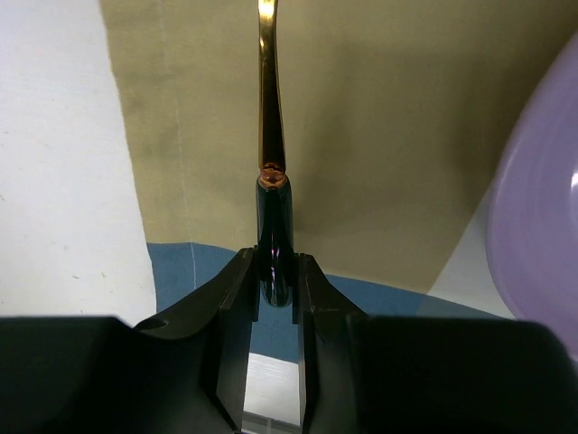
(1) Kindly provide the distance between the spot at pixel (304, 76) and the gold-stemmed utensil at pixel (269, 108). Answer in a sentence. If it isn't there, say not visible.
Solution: It comes to 0.02 meters.
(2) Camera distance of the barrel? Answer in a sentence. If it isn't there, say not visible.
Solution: not visible
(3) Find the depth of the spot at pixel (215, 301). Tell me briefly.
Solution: About 0.09 meters.
